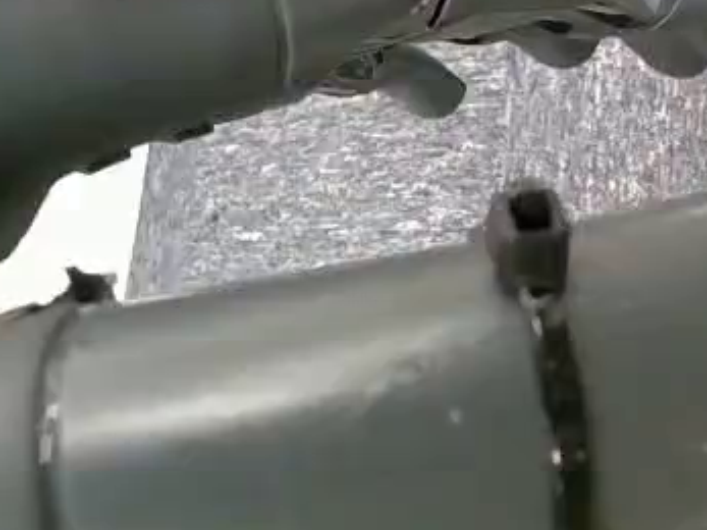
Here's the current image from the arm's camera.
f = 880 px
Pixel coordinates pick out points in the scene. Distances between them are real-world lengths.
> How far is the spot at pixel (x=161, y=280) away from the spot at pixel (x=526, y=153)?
55.9 cm.
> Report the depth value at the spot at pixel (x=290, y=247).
100.4 cm.
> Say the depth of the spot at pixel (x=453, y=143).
85.2 cm.
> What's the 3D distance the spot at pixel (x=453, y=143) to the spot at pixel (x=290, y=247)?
24.2 cm.
